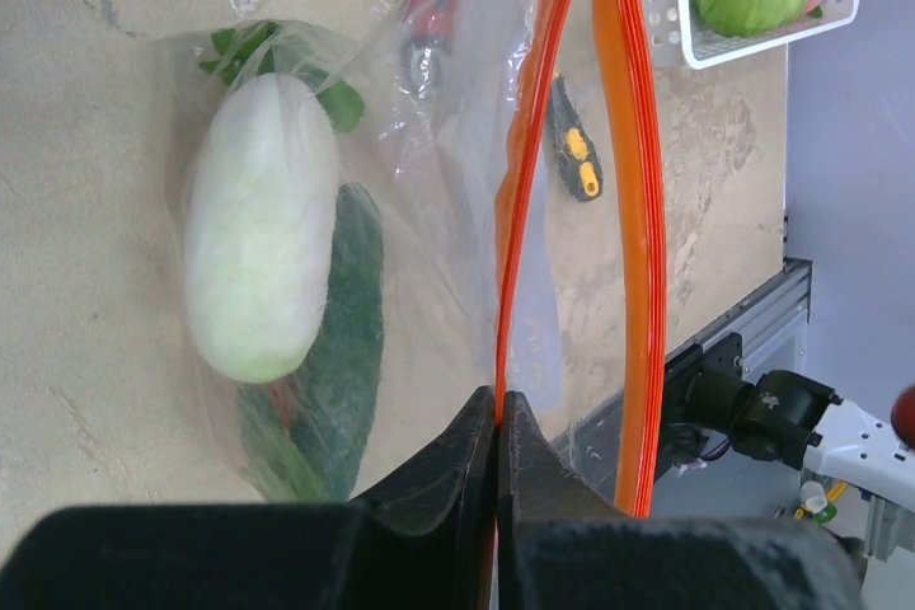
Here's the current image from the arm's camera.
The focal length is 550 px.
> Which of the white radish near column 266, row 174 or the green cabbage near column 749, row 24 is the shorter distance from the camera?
The white radish.
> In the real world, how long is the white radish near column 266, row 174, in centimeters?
13 centimeters.
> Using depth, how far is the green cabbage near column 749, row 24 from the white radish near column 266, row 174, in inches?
17 inches.
